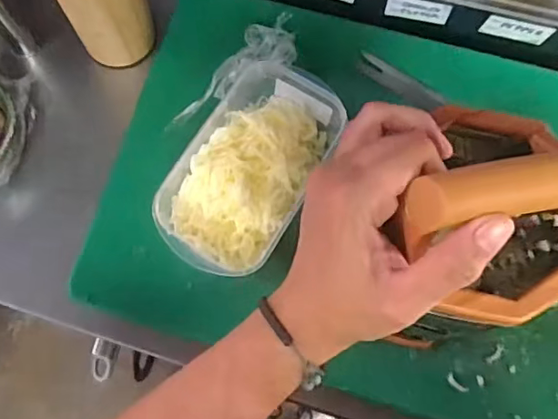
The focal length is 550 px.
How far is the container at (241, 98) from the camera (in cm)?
41.9
